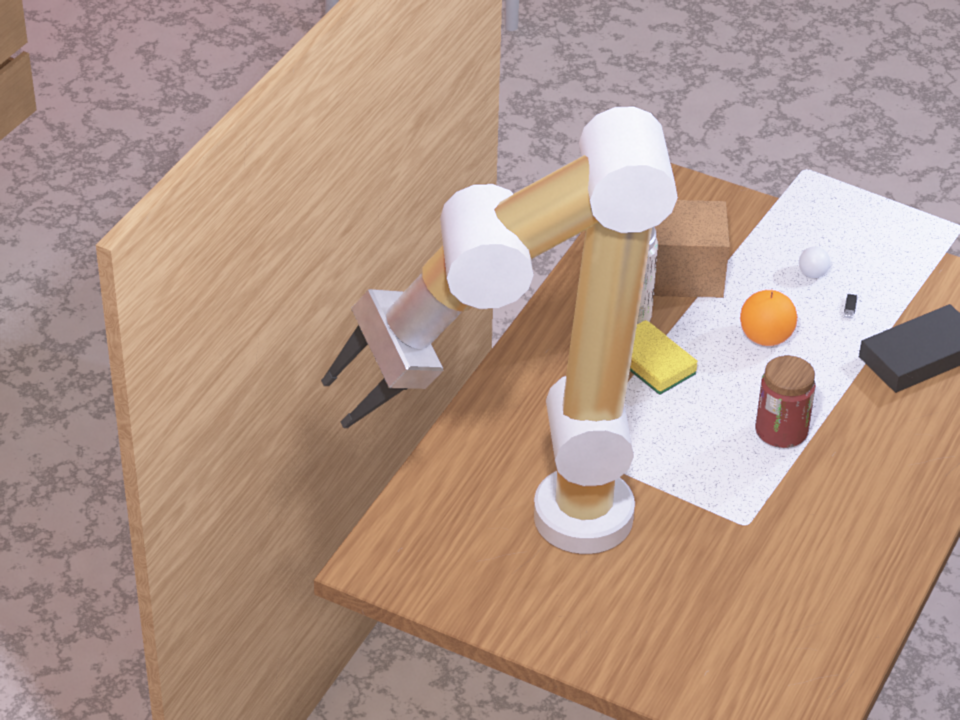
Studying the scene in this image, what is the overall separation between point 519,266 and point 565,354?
59.7 centimetres

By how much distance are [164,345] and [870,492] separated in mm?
881

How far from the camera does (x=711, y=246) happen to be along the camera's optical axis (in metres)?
3.144

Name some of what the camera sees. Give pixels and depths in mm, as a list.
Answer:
- plug [850, 305]: 3186 mm
- sponge [660, 359]: 3078 mm

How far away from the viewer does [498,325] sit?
4315 mm

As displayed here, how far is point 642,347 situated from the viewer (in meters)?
3.094

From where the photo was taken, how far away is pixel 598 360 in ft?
8.790

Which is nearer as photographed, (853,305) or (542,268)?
(853,305)

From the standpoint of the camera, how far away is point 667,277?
318.2 cm

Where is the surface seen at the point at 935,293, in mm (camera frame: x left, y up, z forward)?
(-613, 90, 3221)

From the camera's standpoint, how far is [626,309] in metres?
2.632

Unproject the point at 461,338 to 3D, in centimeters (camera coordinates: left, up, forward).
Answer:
(2.9, 3.3, 371.1)

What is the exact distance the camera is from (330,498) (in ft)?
11.277

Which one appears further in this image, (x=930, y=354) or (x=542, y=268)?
(x=542, y=268)

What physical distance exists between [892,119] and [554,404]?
2.189m

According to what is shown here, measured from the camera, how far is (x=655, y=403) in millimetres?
3054

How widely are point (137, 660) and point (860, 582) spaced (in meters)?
1.345

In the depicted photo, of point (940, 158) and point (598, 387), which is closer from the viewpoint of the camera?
point (598, 387)
